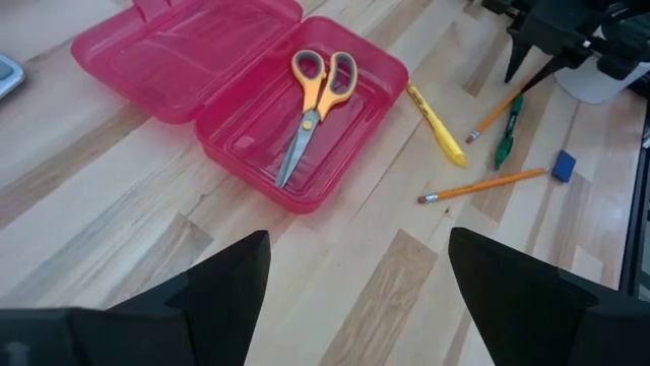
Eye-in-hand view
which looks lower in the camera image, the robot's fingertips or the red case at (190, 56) In the camera image, the robot's fingertips appear lower than the red case at (190, 56).
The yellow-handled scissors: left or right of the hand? It's left for the yellow-handled scissors.
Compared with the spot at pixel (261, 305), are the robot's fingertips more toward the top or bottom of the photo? The robot's fingertips are closer to the top edge than the spot at pixel (261, 305).
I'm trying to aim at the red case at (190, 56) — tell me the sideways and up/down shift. Move the gripper 16.2 centimetres to the left and 6.7 centimetres up.
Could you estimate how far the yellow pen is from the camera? 37.5 centimetres from the camera.
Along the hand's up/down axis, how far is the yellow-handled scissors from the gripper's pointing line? Move 1.3 centimetres up.
